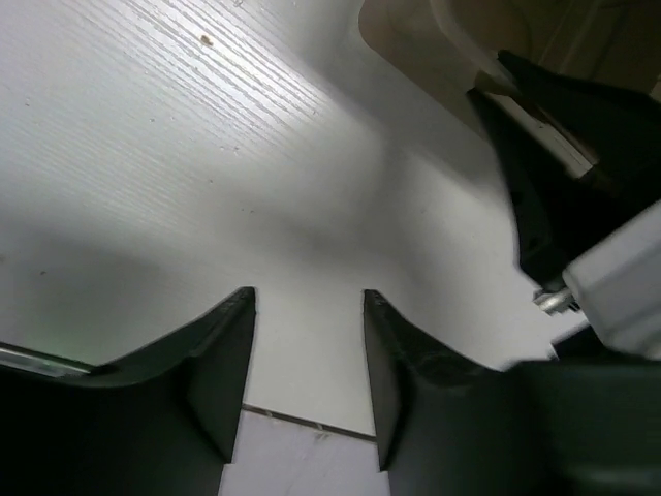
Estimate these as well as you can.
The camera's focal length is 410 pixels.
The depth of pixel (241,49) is 23.8 centimeters.
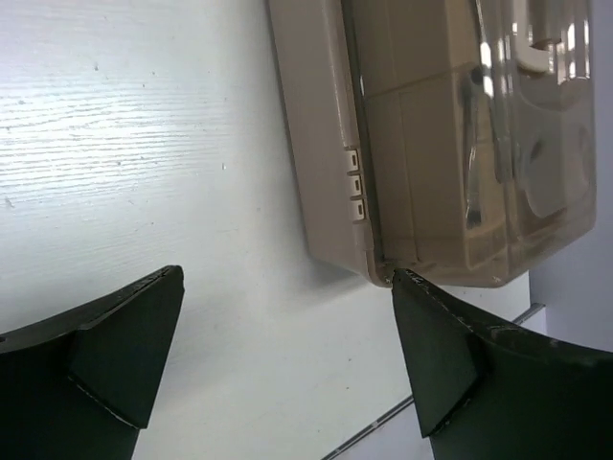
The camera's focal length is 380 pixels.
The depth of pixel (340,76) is 26.5 centimeters.
